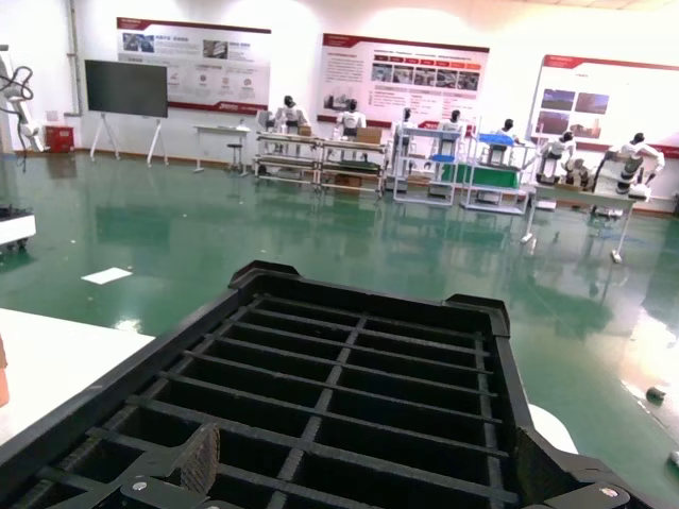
How far does the camera sit from the point at (661, 308) in cm? Roughly is fine.
311

the depth at the point at (445, 62) in cm? Roughly is fine.
608

Along the viewing direction, how far away is the point at (41, 302) in cm? Roughly is fine.
222

What depth would a depth sensor at the camera report for the point at (486, 36) in cm? Roughly is fine.
597

Judging from the image, how far is the point at (57, 185) from the point at (486, 36) in cm? Roughly is fine.
602

At what distance from the camera does the point at (57, 185) appear in cm? Roughly is fine.
489

Let me know the depth of the point at (122, 302). (in cm) Roughly is fine.
232

